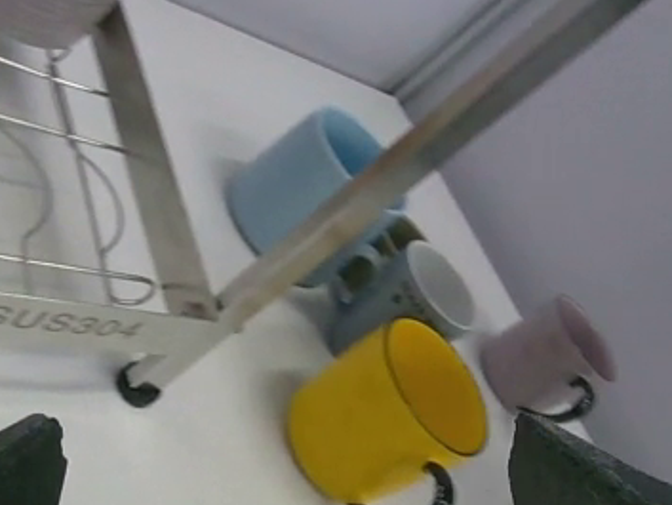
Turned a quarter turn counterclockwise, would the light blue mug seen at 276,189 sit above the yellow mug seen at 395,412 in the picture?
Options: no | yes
no
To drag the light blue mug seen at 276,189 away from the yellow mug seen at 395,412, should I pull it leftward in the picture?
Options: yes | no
yes
